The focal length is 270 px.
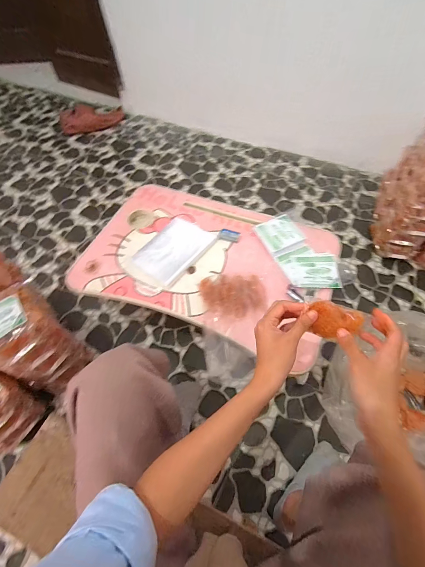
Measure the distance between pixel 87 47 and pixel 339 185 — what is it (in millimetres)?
1552

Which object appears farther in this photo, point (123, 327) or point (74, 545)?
point (123, 327)

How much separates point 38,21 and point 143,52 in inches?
23.80

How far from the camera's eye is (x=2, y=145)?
1263 millimetres

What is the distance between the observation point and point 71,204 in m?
1.113

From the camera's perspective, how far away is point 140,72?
132.2 cm

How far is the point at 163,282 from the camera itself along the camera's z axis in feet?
2.070

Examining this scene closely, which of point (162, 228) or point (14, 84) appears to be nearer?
point (162, 228)

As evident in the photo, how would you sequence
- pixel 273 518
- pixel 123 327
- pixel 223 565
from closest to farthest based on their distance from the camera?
pixel 223 565 → pixel 273 518 → pixel 123 327

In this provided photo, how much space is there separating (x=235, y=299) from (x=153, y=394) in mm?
245

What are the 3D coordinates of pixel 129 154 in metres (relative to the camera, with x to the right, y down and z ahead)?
(-0.387, -0.603, 1.271)

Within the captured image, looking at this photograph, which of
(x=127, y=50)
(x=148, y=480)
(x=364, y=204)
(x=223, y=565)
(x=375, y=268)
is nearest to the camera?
(x=148, y=480)

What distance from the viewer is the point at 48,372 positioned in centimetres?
62.0

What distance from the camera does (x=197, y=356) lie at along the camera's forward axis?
77.9cm

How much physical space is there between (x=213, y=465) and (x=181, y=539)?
19.2cm

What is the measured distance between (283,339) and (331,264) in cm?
35.8

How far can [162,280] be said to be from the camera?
0.634m

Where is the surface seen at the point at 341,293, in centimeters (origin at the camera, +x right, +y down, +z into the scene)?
(41.0, 3.2, 86.4)

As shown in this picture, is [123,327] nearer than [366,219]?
Yes

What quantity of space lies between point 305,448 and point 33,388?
0.659 meters

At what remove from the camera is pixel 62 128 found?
4.429ft

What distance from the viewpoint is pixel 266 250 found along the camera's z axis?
661 mm

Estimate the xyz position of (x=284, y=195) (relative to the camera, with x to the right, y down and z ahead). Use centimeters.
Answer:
(29.4, -35.7, 110.9)
